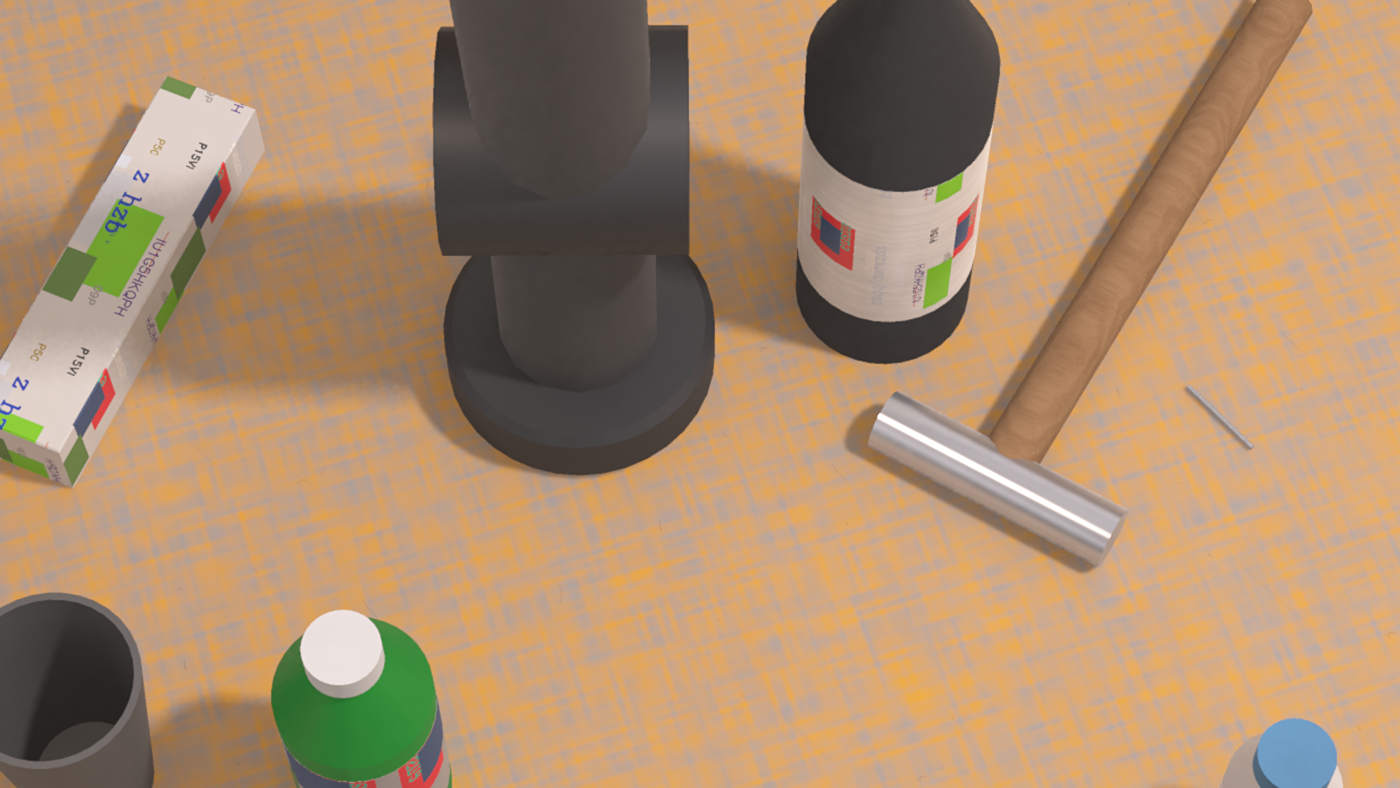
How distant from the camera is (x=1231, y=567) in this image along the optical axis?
1445 mm

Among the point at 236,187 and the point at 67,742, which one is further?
the point at 236,187

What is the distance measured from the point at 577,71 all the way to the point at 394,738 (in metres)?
0.283

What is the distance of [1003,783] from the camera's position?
1.402m

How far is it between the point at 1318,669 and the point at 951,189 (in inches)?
10.15

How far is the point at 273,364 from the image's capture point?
1489 millimetres

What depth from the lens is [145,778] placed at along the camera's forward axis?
137.9cm

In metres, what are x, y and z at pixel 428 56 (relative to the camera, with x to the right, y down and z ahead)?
(-0.123, -0.153, 1.559)

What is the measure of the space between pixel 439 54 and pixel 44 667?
0.296 metres

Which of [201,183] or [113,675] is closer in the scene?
[113,675]

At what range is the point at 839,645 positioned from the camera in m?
1.430

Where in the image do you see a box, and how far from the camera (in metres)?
(122, 277), 1.467 metres

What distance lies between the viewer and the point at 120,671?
1357mm

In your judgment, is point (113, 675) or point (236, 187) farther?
point (236, 187)

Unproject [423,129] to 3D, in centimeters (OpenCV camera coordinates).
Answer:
(-12.4, -11.9, 154.2)

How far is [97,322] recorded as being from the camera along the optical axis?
1.457m

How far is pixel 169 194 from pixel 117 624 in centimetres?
24.1

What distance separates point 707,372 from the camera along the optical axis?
4.788ft
